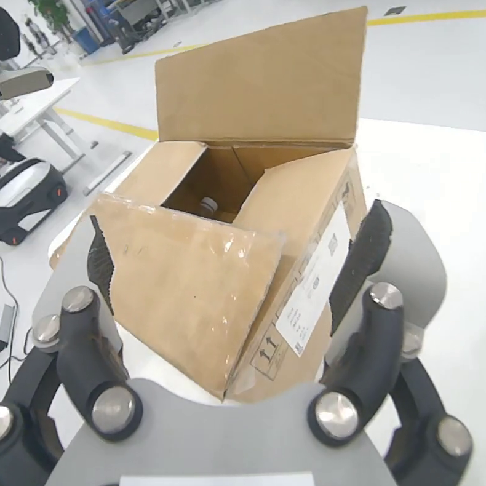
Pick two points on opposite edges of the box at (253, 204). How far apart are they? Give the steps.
True span ≈ 33.9 cm
Edge pixels: (93, 204), (365, 204)
Span in the image = 365 - 93 = 272 px
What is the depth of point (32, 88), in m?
0.280
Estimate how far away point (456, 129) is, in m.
0.423
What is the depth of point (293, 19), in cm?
264.7
